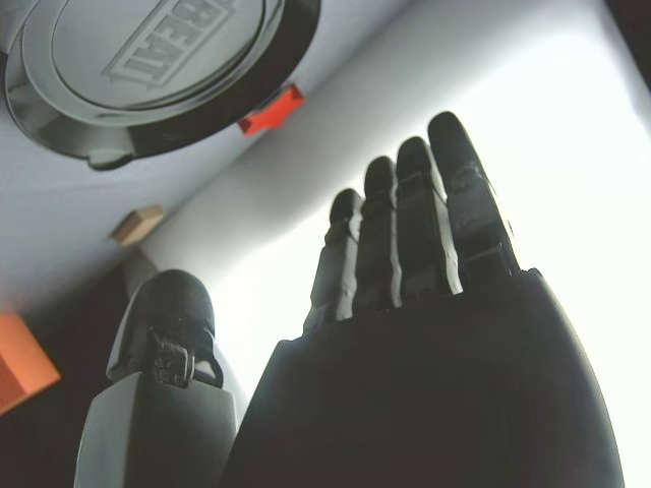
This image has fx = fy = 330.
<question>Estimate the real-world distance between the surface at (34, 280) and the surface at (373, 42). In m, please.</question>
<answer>Approx. 0.426 m</answer>
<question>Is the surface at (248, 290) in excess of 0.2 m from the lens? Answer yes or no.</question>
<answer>Yes</answer>
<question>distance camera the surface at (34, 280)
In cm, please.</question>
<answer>Approx. 35.5 cm</answer>
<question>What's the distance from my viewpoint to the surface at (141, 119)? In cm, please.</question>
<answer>Approx. 20.7 cm</answer>
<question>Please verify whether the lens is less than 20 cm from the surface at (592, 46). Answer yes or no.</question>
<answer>No</answer>
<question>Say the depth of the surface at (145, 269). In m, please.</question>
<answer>Approx. 0.484 m</answer>
